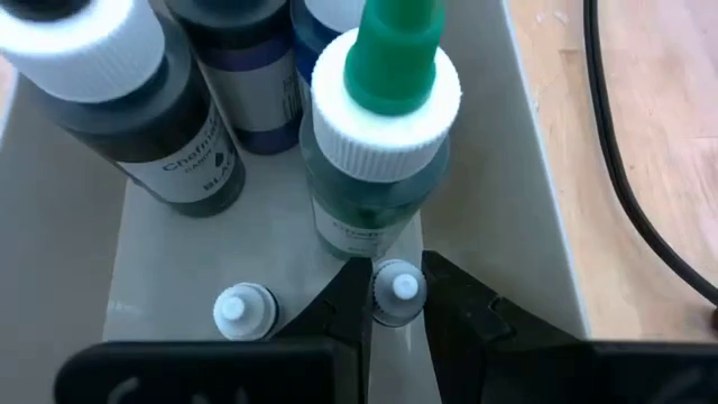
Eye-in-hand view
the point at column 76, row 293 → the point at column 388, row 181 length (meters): 0.116
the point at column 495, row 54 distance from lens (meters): 0.104
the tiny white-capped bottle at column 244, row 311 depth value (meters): 0.103
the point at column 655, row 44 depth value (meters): 0.204
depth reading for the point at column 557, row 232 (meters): 0.082
